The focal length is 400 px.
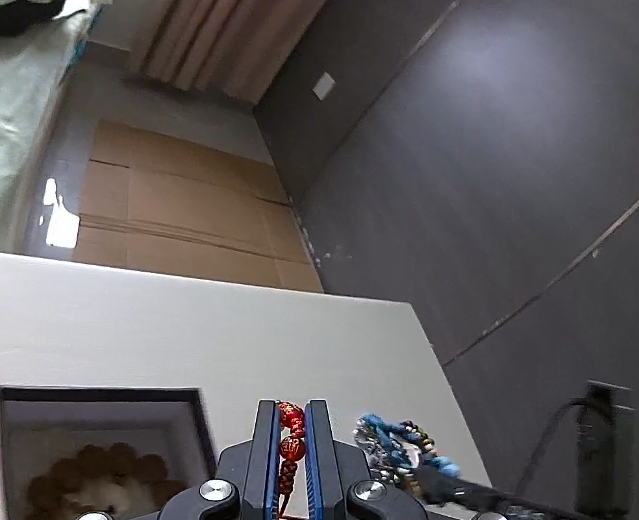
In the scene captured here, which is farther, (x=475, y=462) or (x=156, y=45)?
(x=156, y=45)

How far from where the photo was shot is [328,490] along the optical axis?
3.17 inches

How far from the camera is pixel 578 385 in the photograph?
0.578 metres

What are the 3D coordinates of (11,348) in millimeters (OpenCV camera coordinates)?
(-188, 48, 187)

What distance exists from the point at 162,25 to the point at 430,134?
3.530 feet

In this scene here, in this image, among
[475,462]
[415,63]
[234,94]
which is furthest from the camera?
[234,94]

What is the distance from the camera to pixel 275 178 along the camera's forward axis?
146.3 centimetres

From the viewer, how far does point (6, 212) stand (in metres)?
0.291

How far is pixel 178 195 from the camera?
108.7cm

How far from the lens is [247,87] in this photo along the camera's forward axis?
5.277 feet

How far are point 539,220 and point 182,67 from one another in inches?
53.41

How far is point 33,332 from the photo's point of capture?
203 mm

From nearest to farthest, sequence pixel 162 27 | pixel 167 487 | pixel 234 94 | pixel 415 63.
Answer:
pixel 167 487, pixel 415 63, pixel 162 27, pixel 234 94

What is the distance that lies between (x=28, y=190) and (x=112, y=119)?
2.410 feet

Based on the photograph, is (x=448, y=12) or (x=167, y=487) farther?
(x=448, y=12)

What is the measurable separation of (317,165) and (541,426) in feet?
3.305

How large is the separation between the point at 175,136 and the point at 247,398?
1.233 meters

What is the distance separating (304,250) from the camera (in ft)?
4.117

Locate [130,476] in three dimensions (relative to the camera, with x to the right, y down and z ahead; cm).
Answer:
(-9.8, 11.1, 16.9)

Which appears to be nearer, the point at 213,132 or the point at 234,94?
the point at 213,132

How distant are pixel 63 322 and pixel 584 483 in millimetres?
353

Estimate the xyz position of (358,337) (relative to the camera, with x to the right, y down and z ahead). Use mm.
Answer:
(39, 76, 390)

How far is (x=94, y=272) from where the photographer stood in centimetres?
26.2
